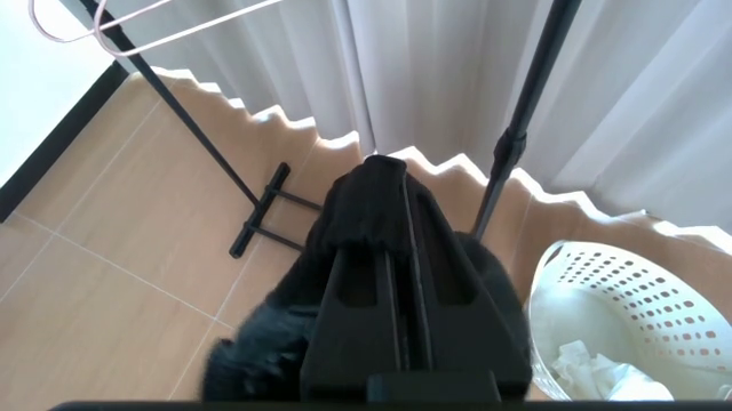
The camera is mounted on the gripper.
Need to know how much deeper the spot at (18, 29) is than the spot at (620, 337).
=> 0.4 m
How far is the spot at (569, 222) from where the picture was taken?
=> 1.2 m
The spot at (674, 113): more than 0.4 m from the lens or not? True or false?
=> true
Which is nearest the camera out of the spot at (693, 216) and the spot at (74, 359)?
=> the spot at (693, 216)
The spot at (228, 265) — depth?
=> 1.3 m
